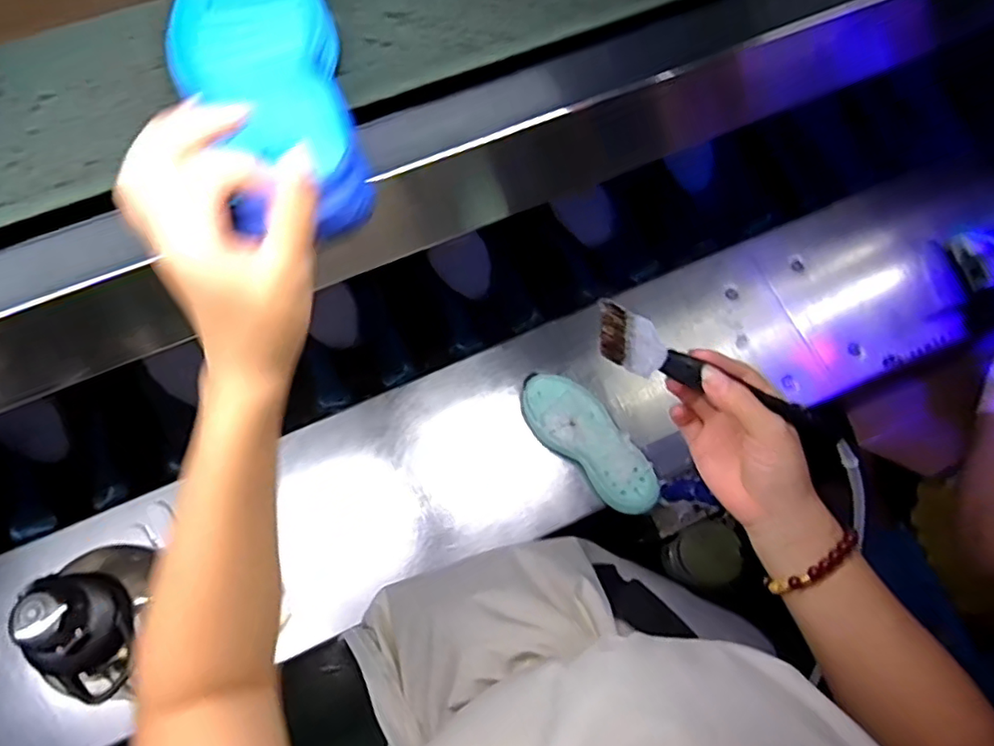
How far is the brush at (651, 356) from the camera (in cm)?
38.4
